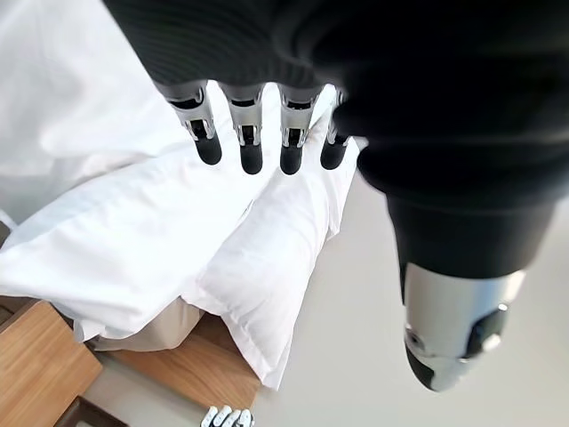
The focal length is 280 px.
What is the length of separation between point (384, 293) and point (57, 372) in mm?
812

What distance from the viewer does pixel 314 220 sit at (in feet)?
2.405

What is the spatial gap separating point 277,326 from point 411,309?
0.611m

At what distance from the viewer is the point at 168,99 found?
0.114m

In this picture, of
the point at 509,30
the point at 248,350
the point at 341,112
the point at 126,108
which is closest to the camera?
the point at 509,30

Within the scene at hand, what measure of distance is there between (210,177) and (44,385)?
1.729ft

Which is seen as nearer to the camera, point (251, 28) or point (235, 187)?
point (251, 28)

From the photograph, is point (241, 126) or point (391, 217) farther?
point (241, 126)

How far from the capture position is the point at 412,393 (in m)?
0.686

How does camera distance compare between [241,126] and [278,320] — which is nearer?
[241,126]

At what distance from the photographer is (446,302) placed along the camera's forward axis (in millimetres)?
68

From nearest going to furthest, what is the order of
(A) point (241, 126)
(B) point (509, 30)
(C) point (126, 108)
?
(B) point (509, 30) < (A) point (241, 126) < (C) point (126, 108)

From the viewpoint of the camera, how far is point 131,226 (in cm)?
27.7

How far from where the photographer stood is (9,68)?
177mm

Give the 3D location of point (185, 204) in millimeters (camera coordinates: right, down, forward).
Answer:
(-128, -30, 340)

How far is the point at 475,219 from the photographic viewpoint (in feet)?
0.176

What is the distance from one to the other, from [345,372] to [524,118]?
76.5 centimetres

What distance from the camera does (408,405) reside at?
66.8 centimetres

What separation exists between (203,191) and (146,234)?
0.099 metres

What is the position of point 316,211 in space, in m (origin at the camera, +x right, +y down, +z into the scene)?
(0.073, -0.047, 0.749)

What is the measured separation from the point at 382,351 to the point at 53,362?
73.1 cm

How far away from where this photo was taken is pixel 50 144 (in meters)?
0.218

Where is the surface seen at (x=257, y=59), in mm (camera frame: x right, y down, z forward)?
(-8, -41, 66)
